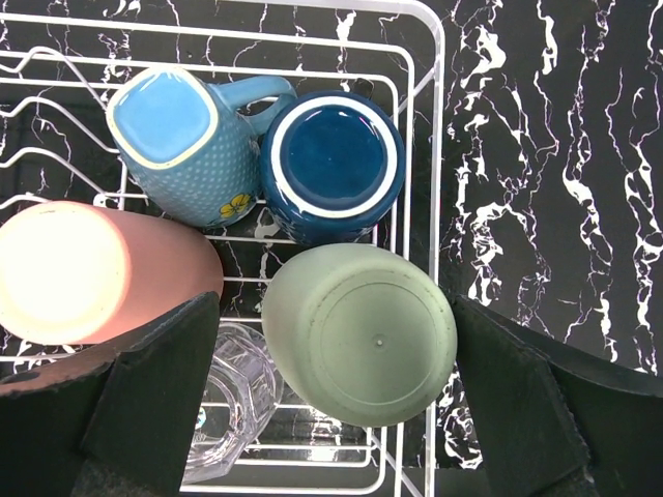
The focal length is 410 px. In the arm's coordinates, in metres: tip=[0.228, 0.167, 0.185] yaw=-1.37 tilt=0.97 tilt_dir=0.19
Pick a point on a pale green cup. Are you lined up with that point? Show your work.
Pale green cup: at (363, 331)
Spot straight below the gripper: (330, 305)
Error right in the image ≈ 0.010 m
Error up in the image ≈ -0.007 m
Image right, in the arm's axes = (cos(yaw), sin(yaw)) = (cos(-1.37), sin(-1.37)) = (0.199, -0.980)
Image up, in the arm's axes = (-sin(yaw), cos(yaw)) = (0.980, 0.199)
Move = error right × image right + error up × image up = 0.010 × (0.199, -0.980) + (-0.007) × (0.980, 0.199) = (-0.005, -0.011) m
New position = tip + move = (0.228, 0.167) + (-0.005, -0.011) = (0.223, 0.156) m
Distance to move = √((-0.005)² + (-0.011)²) = 0.012 m
Lined up (within 0.02 m)? 0.012 < 0.02, so yes
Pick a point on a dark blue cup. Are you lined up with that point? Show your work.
Dark blue cup: at (332, 155)
Spot straight below the gripper: (330, 305)
Error right in the image ≈ 0.002 m
Error up in the image ≈ 0.081 m
Image right, in the arm's axes = (cos(yaw), sin(yaw)) = (cos(-1.37), sin(-1.37)) = (0.199, -0.980)
Image up, in the arm's axes = (-sin(yaw), cos(yaw)) = (0.980, 0.199)
Move = error right × image right + error up × image up = 0.002 × (0.199, -0.980) + 0.081 × (0.980, 0.199) = (0.080, 0.014) m
New position = tip + move = (0.228, 0.167) + (0.080, 0.014) = (0.308, 0.181) m
Distance to move = √(0.080² + 0.014²) = 0.081 m
Lined up (within 0.02 m)? 0.081 ≥ 0.02, so no
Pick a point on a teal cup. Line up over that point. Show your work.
Teal cup: at (180, 144)
Spot straight below the gripper: (330, 305)
Error right in the image ≈ -0.073 m
Error up in the image ≈ 0.078 m
Image right, in the arm's axes = (cos(yaw), sin(yaw)) = (cos(-1.37), sin(-1.37)) = (0.199, -0.980)
Image up, in the arm's axes = (-sin(yaw), cos(yaw)) = (0.980, 0.199)
Move = error right × image right + error up × image up = -0.073 × (0.199, -0.980) + 0.078 × (0.980, 0.199) = (0.062, 0.087) m
New position = tip + move = (0.228, 0.167) + (0.062, 0.087) = (0.290, 0.254) m
Distance to move = √(0.062² + 0.087²) = 0.107 m
Lined up to begin with (within 0.02 m)? 0.107 ≥ 0.02, so no
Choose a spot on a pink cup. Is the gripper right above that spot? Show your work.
Pink cup: at (93, 271)
Spot straight below the gripper: (330, 305)
Error right in the image ≈ -0.098 m
Error up in the image ≈ 0.015 m
Image right, in the arm's axes = (cos(yaw), sin(yaw)) = (cos(-1.37), sin(-1.37)) = (0.199, -0.980)
Image up, in the arm's axes = (-sin(yaw), cos(yaw)) = (0.980, 0.199)
Move = error right × image right + error up × image up = -0.098 × (0.199, -0.980) + 0.015 × (0.980, 0.199) = (-0.005, 0.099) m
New position = tip + move = (0.228, 0.167) + (-0.005, 0.099) = (0.223, 0.266) m
Distance to move = √((-0.005)² + 0.099²) = 0.099 m
Lined up (within 0.02 m)? 0.099 ≥ 0.02, so no
